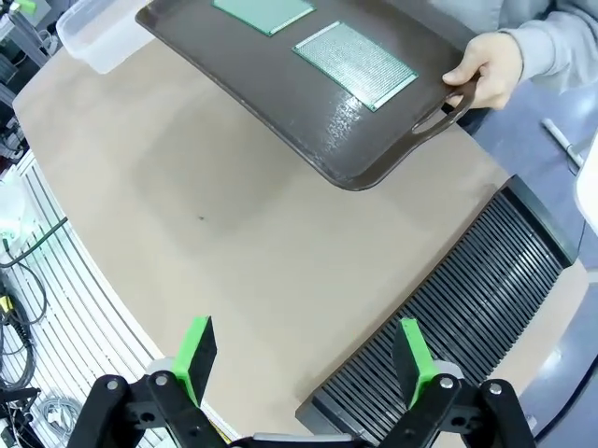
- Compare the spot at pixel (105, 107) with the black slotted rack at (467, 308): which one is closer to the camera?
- the black slotted rack at (467, 308)
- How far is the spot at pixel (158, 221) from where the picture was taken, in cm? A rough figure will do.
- about 49cm
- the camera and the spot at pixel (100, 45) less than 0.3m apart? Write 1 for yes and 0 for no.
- 0
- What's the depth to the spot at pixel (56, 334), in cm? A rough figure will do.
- about 59cm
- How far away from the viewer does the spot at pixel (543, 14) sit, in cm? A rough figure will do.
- about 30cm
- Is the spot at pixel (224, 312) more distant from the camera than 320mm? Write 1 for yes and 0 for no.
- 1
